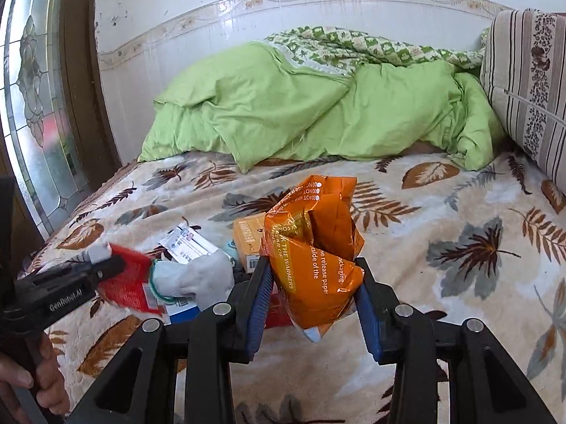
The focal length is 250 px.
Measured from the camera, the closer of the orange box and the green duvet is the orange box.
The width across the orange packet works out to 4.2 cm.
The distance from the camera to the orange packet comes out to 10.8 cm.
